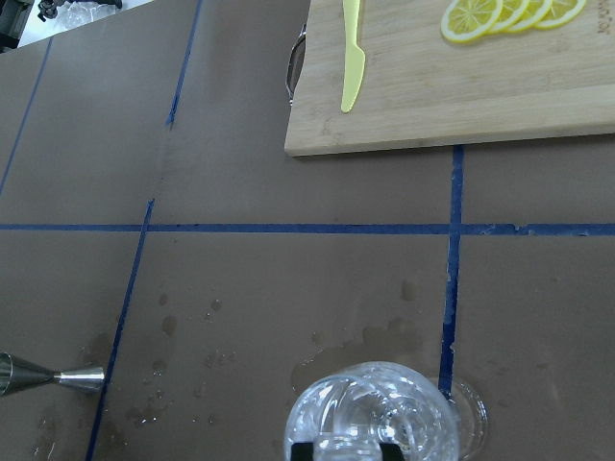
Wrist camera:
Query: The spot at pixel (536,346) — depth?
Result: The spot at pixel (536,346) sits about 0.344 metres away.
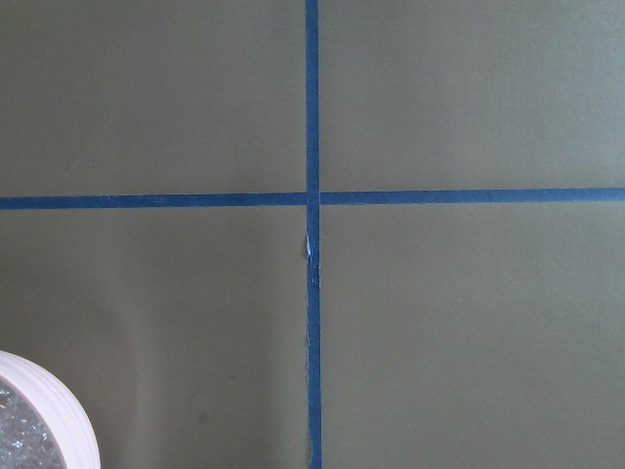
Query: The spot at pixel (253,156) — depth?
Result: The spot at pixel (253,156) sits about 0.359 metres away.
